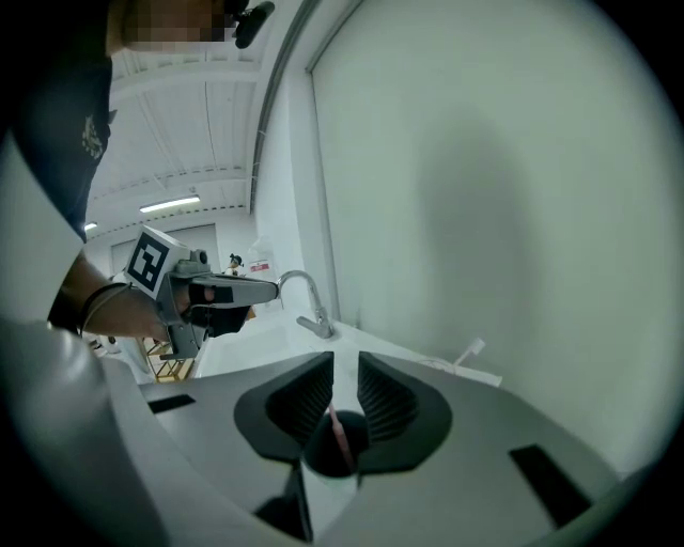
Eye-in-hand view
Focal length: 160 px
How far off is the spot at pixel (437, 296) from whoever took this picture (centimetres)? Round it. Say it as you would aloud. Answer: forty centimetres
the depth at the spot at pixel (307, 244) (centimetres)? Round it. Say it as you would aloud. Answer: seventy-nine centimetres
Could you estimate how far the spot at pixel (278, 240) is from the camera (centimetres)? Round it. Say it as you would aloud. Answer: one hundred twenty-five centimetres
